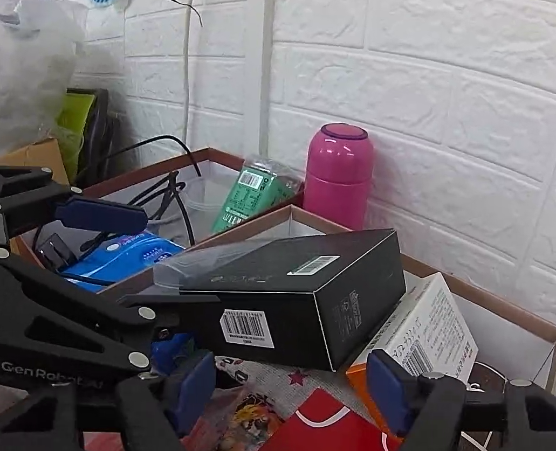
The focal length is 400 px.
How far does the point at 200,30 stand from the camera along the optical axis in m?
0.514

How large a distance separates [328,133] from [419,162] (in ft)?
0.302

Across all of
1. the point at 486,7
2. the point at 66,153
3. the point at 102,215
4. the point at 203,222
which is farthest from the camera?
the point at 66,153

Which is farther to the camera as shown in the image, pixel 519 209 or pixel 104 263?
pixel 104 263

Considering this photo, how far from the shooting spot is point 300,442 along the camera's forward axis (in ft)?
0.472

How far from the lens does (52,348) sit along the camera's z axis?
0.101 m

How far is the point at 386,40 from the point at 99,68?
649mm

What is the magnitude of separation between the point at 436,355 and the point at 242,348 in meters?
0.107

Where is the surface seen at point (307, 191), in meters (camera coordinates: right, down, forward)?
(0.028, -0.033, 0.392)

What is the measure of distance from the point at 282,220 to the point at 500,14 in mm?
271

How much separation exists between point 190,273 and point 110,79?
647mm

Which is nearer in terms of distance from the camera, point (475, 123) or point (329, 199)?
point (475, 123)

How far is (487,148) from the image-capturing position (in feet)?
1.034

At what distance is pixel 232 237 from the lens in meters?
0.331

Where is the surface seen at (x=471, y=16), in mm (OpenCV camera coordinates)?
(162, -184, 284)

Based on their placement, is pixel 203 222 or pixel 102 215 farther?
pixel 203 222

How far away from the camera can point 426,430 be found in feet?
0.213

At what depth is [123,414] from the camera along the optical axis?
71 mm

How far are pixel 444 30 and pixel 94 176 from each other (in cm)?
60.4

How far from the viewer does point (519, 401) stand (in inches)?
2.70

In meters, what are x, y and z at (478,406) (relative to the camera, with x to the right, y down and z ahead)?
(0.045, 0.039, 0.075)

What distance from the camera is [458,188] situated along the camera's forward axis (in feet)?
1.134

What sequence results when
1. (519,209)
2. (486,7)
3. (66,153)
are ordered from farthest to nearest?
1. (66,153)
2. (519,209)
3. (486,7)
